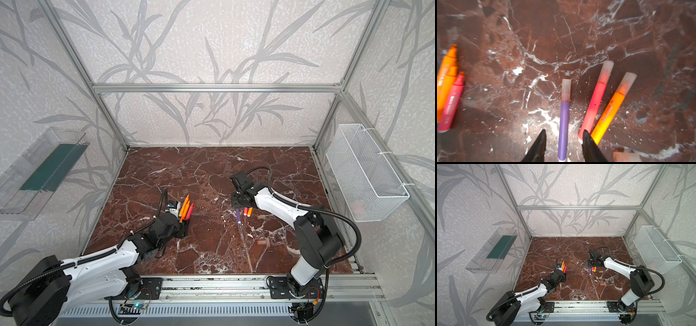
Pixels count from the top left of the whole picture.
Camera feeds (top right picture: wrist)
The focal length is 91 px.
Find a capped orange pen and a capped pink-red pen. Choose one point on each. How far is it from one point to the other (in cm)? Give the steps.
Capped orange pen: pixel (609, 112), depth ≈ 14.5 cm
Capped pink-red pen: pixel (593, 106), depth ≈ 14.6 cm
Gap across the image ≈ 2.5 cm
Depth gap = 14.6 - 14.5 = 0.1 cm
Distance = √(gap across the image² + depth gap²) = √(2.5² + 0.1²) = 2.5 cm
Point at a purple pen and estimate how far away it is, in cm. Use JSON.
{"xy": [563, 123], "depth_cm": 15.3}
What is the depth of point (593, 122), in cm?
15.0
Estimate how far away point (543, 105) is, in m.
0.170
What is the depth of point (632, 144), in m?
0.152
